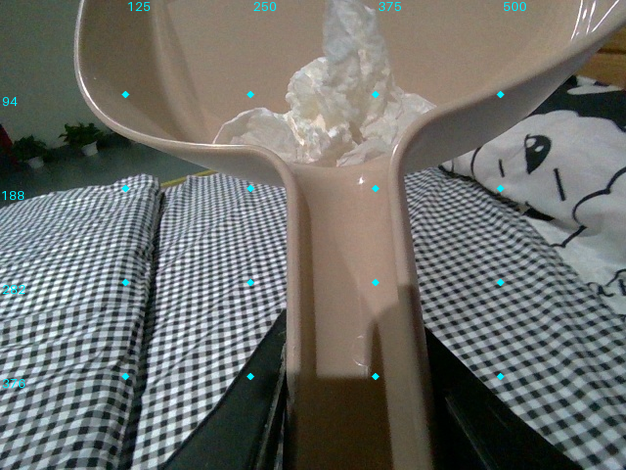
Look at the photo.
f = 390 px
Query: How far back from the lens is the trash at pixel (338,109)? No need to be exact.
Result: The trash at pixel (338,109) lies at roughly 6 in from the camera.
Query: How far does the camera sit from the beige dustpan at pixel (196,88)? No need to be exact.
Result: The distance from the camera to the beige dustpan at pixel (196,88) is 8 in.
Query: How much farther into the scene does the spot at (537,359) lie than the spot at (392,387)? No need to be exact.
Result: Depth-wise, the spot at (537,359) exceeds the spot at (392,387) by 17 in.
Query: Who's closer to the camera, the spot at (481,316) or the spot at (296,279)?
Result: Of the spot at (481,316) and the spot at (296,279), the lower depth value goes to the spot at (296,279).
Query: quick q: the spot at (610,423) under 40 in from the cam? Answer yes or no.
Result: yes
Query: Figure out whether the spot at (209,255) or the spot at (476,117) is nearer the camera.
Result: Of the spot at (209,255) and the spot at (476,117), the one nearer the lens is the spot at (476,117).
